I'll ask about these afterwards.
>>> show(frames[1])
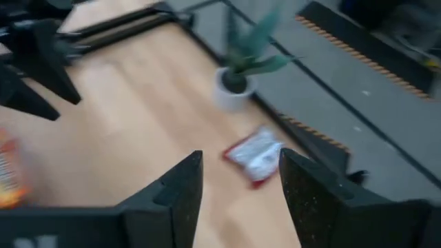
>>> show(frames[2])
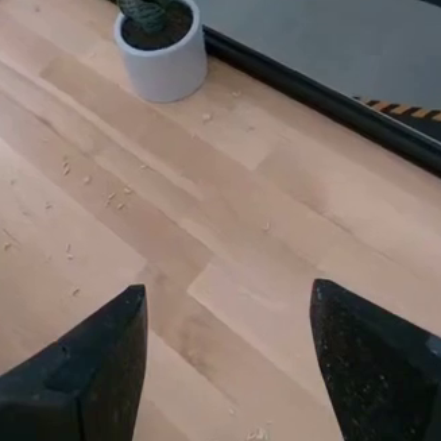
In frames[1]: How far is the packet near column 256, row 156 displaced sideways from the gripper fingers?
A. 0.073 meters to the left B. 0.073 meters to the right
B.
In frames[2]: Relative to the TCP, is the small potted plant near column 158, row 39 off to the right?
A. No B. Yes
A.
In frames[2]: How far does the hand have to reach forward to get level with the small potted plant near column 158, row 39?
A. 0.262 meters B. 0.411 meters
B.
